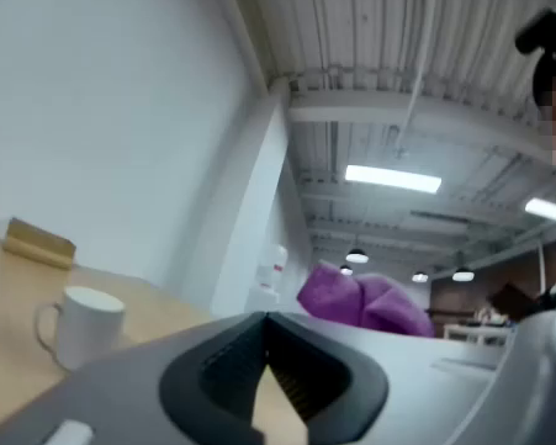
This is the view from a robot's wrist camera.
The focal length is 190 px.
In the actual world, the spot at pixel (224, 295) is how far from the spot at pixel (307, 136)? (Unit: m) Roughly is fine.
It comes to 2.13 m.
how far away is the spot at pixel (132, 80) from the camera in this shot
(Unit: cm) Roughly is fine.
52 cm, roughly.
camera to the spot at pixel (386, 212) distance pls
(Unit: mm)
It's roughly 3414 mm from the lens.
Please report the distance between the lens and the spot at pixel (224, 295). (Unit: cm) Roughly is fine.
Maybe 103 cm.
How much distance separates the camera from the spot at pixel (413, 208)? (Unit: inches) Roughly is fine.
The camera is 113 in from the spot at pixel (413, 208).
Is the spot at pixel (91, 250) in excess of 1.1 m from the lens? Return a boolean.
False
